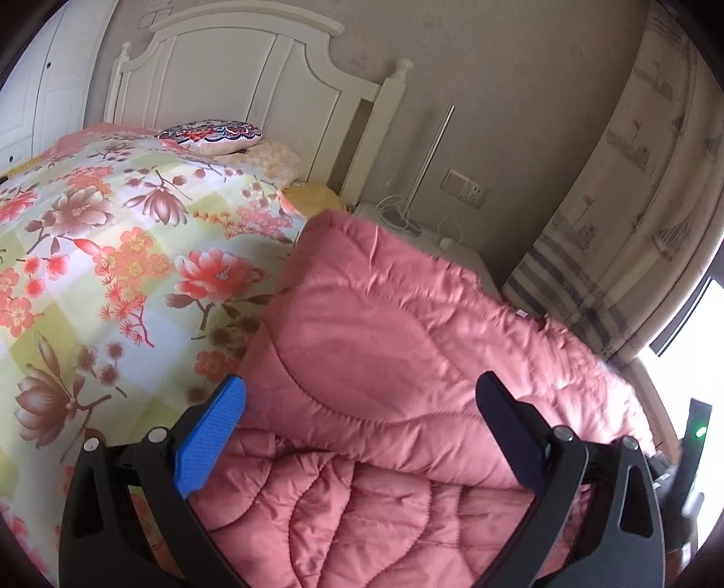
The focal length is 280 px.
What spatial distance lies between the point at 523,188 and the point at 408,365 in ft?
3.67

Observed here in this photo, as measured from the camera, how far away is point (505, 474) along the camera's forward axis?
12.9 centimetres

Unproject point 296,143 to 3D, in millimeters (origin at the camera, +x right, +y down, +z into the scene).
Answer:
(-244, -590, 927)

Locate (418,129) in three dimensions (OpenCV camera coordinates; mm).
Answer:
(214, -625, 879)

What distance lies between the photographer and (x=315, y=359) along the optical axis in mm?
143

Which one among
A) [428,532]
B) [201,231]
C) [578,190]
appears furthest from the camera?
[578,190]

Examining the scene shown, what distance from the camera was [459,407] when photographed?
5.76 inches

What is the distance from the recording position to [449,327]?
0.631ft

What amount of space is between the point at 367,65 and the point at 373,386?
3.589 feet

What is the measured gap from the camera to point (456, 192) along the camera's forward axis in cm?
99.7

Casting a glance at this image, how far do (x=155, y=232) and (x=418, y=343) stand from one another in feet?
0.83

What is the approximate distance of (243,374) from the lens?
0.437ft

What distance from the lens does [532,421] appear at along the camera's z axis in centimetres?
7.1

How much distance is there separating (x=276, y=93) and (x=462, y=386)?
1138 mm

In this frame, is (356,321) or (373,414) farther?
(356,321)

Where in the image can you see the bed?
(91, 253)

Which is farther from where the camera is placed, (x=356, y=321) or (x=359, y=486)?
(x=356, y=321)

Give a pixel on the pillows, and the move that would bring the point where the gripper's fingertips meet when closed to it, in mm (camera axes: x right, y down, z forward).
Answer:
[213, 135], offset (-424, -504, 492)

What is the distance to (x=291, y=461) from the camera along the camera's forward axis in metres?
0.12

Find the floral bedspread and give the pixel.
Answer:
[113,271]
